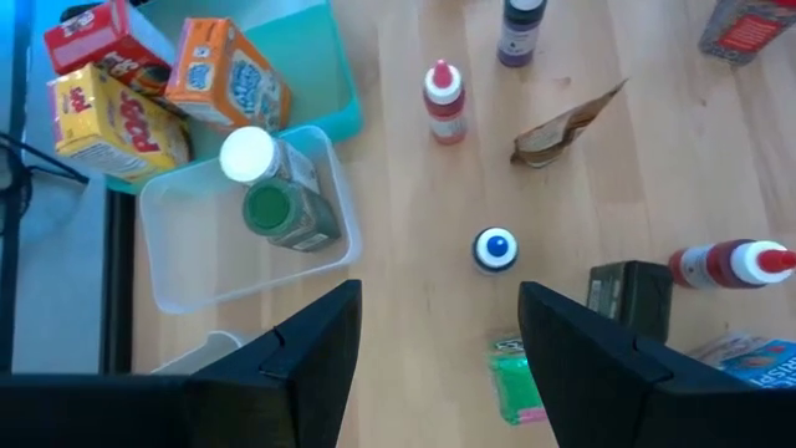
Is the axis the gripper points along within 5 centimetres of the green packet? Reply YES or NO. NO
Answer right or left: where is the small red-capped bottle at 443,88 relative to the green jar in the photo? Right
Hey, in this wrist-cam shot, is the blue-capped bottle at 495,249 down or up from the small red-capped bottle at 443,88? Down
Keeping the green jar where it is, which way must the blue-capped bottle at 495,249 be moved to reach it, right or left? Left
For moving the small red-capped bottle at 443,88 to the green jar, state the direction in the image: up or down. Down
